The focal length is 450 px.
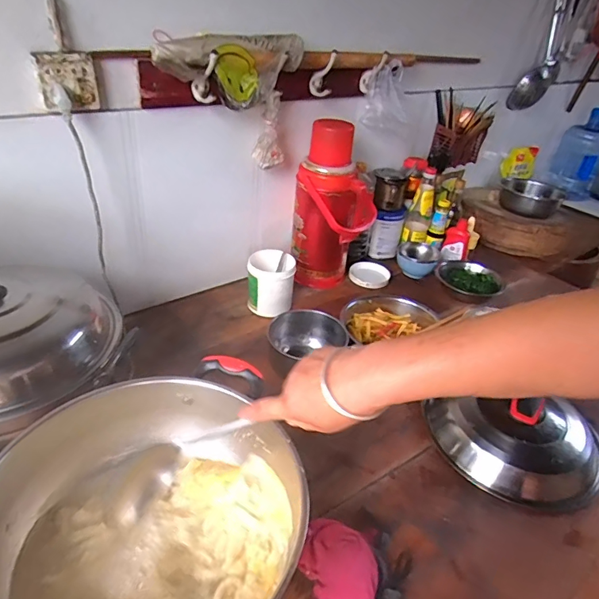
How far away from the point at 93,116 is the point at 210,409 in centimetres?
58.2

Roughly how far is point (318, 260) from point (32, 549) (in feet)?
2.92

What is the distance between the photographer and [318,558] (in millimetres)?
618

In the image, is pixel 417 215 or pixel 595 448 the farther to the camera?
pixel 417 215

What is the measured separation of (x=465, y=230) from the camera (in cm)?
137.3

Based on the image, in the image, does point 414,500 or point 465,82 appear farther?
point 465,82

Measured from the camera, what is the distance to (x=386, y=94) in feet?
3.75

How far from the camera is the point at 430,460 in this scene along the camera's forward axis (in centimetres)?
81.2

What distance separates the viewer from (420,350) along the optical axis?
14.23 inches

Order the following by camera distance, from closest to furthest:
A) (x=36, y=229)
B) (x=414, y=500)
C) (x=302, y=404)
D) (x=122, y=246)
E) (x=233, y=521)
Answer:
1. (x=302, y=404)
2. (x=233, y=521)
3. (x=414, y=500)
4. (x=36, y=229)
5. (x=122, y=246)

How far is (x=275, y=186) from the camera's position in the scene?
114.2cm

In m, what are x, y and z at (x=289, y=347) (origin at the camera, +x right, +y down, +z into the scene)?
(-0.022, 0.107, 1.013)

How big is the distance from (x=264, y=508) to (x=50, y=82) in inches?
28.87

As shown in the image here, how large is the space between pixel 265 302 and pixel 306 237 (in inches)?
8.83

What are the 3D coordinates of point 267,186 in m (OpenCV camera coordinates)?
(-0.081, -0.281, 1.130)

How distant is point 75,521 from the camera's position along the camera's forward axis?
539 mm

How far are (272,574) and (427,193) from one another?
1.14m

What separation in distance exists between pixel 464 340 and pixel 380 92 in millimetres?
969

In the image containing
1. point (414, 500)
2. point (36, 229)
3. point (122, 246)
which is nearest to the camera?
point (414, 500)

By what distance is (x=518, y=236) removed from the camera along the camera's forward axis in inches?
59.60

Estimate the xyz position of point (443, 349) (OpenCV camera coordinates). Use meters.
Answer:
(0.112, 0.039, 0.352)

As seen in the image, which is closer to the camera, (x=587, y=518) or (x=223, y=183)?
(x=587, y=518)

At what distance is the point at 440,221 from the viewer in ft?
4.61
